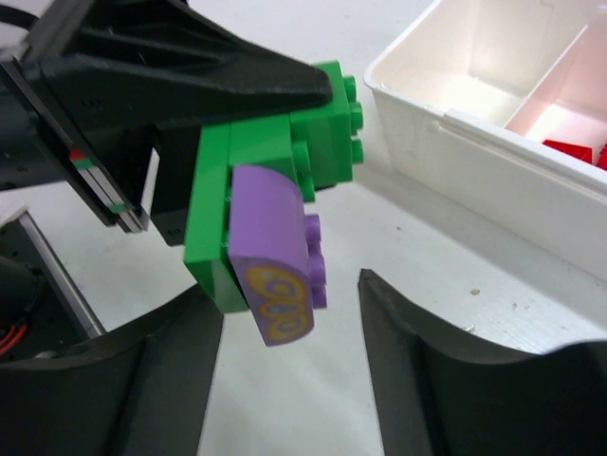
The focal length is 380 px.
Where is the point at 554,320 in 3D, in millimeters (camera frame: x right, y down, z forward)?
(155, 56, 230)

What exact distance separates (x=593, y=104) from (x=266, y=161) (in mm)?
295

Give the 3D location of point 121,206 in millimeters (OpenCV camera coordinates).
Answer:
(-71, -9, 143)

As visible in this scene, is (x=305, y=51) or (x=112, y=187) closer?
(x=112, y=187)

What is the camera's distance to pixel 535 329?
0.755 feet

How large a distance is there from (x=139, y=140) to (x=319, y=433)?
0.198m

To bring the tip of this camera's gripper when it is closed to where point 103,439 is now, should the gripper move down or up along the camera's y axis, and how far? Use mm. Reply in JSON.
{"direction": "down", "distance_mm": 17}

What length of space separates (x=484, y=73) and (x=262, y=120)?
286mm

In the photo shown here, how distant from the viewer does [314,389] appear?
246 mm

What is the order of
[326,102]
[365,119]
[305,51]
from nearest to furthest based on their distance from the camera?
[326,102]
[365,119]
[305,51]

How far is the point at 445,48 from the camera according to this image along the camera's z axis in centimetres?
28.8

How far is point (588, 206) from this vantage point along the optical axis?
0.188m

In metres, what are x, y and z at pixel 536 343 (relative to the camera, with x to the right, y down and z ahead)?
(0.141, 0.069, 0.227)

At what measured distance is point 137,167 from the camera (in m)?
0.156

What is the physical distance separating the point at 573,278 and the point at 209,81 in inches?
9.80

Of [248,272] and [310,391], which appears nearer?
[248,272]

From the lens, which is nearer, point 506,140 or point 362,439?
point 506,140

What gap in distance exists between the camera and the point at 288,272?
9.9cm

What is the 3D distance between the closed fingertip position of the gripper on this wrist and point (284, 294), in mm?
41

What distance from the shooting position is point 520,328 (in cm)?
23.3

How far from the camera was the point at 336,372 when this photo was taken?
0.811ft

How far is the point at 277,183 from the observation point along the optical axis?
0.360 feet

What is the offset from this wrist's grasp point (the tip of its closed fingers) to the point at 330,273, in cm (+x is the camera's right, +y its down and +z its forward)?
(2.4, 1.2, 13.3)

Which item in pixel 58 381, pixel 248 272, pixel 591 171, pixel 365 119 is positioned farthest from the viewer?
pixel 365 119

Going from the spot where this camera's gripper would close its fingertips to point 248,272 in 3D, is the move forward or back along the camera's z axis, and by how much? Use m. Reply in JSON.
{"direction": "back", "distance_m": 0.052}

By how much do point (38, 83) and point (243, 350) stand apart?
0.212 m

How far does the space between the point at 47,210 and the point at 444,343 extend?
0.438m
